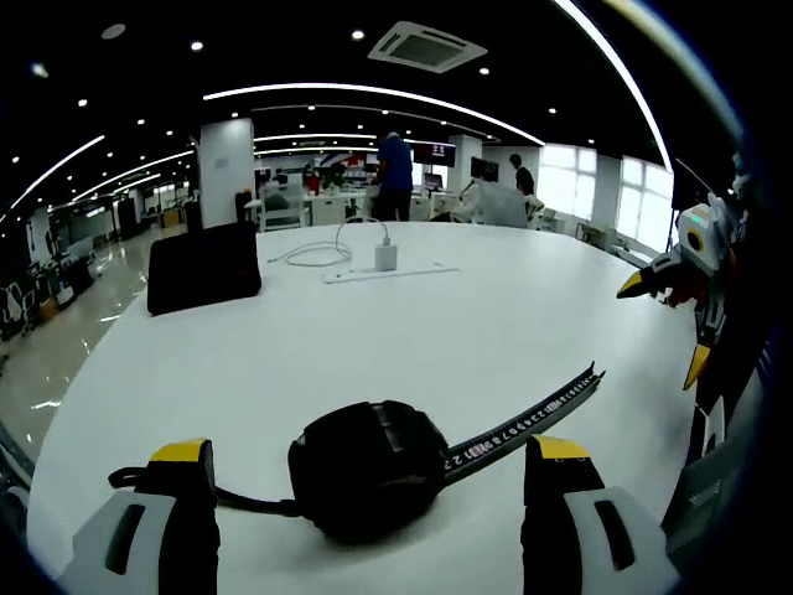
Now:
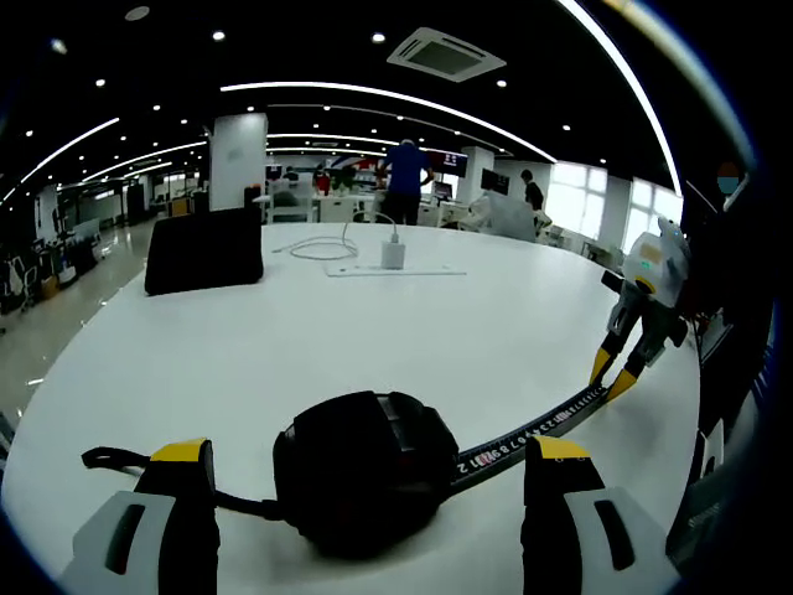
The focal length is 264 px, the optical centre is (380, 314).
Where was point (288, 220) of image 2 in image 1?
[280, 223]
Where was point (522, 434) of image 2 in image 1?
[513, 425]
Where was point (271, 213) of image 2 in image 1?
[264, 218]
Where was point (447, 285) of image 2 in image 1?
[440, 283]
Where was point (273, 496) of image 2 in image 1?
[290, 496]
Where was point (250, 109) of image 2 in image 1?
[235, 115]
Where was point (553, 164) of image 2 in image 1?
[541, 147]
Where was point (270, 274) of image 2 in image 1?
[268, 285]
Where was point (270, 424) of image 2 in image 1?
[279, 431]
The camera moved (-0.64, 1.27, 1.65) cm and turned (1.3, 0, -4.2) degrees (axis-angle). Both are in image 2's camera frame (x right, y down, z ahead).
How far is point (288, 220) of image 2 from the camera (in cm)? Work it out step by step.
Match in image 1: (280, 223)
Lens distortion: too large to triangulate
Depth by eye: about 278.3 cm
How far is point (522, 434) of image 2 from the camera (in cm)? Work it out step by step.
Match in image 1: (513, 425)
Lens distortion: too large to triangulate
Depth by eye: about 17.1 cm
